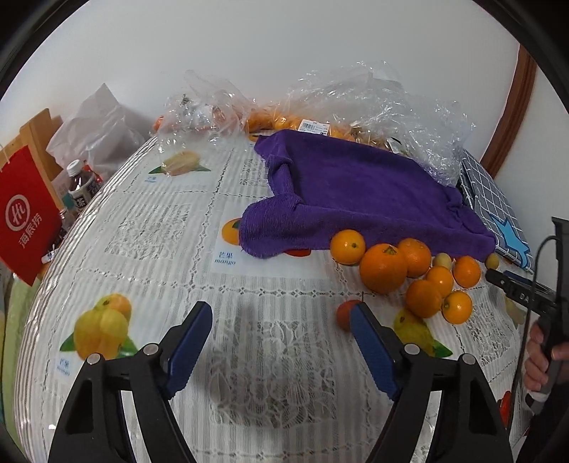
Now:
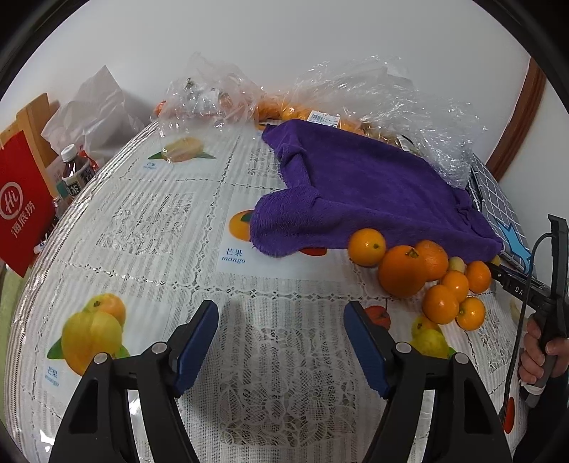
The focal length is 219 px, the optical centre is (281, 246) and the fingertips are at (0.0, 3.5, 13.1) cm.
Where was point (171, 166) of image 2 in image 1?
[170, 180]
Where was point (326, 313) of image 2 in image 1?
[308, 308]
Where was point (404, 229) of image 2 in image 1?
[384, 228]
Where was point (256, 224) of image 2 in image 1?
[244, 229]
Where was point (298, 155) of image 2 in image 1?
[284, 165]
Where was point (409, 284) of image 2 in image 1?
[390, 280]
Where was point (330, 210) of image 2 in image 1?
[310, 214]
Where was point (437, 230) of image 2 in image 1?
[420, 228]
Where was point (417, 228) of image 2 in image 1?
[397, 226]
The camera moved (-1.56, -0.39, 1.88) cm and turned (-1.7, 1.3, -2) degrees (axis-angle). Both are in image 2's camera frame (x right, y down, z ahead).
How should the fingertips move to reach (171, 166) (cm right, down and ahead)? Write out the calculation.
Same point in image 1: (170, 180)
Lens distortion: too large to triangulate
Depth by eye ≈ 21.8 cm
Right of the camera ≈ -12.8 cm
Down from the camera ≈ -9.3 cm
Offset = (right, down, depth) − fingertips = (-12.8, -9.3, 21.8) − (0.0, 3.5, 13.1) = (-12.8, -12.8, 8.7) cm
If I closed now, would that point be between the fingertips? no
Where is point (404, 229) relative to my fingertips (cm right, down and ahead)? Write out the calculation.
Same point in image 1: (384, 228)
Lens distortion: too large to triangulate
Depth by eye ≈ 17.3 cm
Right of the camera ≈ 10.9 cm
Down from the camera ≈ -1.5 cm
Offset = (right, down, depth) − fingertips = (10.9, -1.5, 17.3) − (0.0, 3.5, 13.1) = (10.9, -5.0, 4.2) cm
If I closed now, would that point be between the fingertips? no
